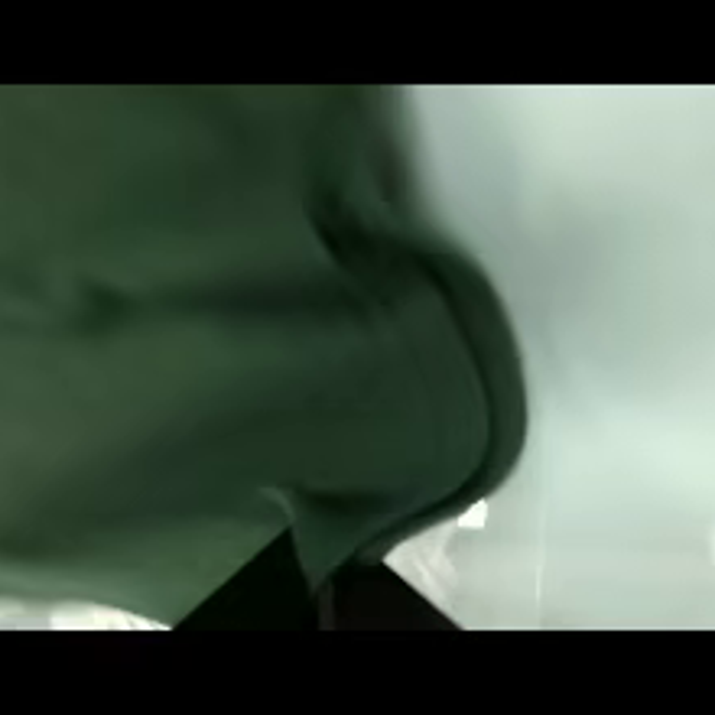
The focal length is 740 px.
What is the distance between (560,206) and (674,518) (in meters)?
0.078

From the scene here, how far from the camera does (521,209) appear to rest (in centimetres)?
15.6

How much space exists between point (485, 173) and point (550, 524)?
3.64 inches

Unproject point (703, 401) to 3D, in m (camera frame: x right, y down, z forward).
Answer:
(0.070, 0.009, 0.157)

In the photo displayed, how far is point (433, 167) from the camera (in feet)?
0.530

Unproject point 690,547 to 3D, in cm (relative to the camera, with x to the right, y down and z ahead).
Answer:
(7.7, 4.4, 17.7)

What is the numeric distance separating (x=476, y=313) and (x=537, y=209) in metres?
0.030

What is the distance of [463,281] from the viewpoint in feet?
0.564

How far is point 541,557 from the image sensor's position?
20.2 centimetres

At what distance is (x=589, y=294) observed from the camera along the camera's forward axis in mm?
157

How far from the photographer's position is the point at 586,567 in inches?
7.69

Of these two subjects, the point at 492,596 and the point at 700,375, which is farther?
the point at 492,596

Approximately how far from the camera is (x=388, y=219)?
174mm

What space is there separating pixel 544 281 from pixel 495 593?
0.334 feet

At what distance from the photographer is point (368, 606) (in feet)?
0.454

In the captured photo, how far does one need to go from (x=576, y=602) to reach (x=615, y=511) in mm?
36

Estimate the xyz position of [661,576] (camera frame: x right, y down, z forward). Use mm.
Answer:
(74, 54, 185)

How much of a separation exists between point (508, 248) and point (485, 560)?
0.314 ft

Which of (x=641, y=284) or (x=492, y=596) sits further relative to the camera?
(x=492, y=596)

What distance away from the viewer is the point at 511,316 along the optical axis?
0.170 meters

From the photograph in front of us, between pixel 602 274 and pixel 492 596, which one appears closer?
pixel 602 274
